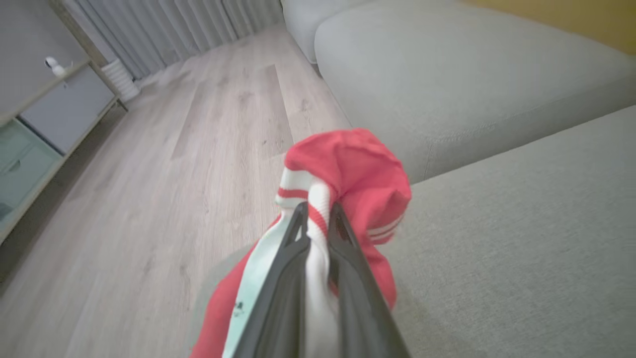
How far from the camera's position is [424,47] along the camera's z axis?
0.686m

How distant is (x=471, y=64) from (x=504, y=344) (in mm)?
598

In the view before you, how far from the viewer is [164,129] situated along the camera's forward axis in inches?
68.30

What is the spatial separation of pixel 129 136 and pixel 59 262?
42.59 inches

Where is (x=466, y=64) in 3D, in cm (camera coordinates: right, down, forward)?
(36.0, -30.5, 57.6)

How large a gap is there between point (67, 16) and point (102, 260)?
2.507 metres

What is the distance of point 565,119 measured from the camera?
473mm

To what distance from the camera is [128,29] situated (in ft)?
8.811

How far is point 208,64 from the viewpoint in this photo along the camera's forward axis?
8.400 ft

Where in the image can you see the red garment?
(357, 168)

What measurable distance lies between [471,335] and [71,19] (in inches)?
136.10

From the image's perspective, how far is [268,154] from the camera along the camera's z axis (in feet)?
3.903

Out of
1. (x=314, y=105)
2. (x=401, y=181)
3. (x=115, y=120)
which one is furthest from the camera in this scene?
(x=115, y=120)

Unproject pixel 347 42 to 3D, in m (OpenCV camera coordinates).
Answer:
(0.111, -0.563, 0.917)

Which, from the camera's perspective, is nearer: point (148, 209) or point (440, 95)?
point (440, 95)

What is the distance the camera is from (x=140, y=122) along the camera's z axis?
1.980 metres

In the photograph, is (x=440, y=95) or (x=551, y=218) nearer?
(x=551, y=218)

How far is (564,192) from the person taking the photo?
300mm
